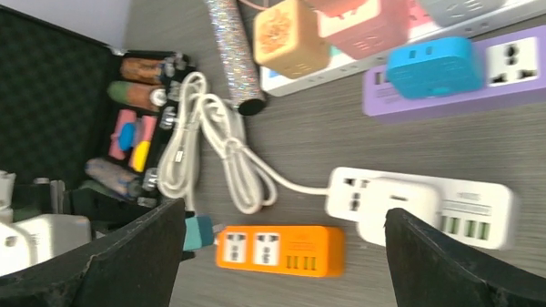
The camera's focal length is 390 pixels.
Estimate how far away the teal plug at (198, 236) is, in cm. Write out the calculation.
True size ≈ 2.7 cm
Edge pixels: (198, 216), (198, 248)
Size in the image = 248 − 216 = 32 px
Distance = focal length × true size / size in the image = 390 × 2.7 / 32 = 32.9 cm
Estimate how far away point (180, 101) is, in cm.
59.3
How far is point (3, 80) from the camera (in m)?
0.647
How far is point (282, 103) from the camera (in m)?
0.484
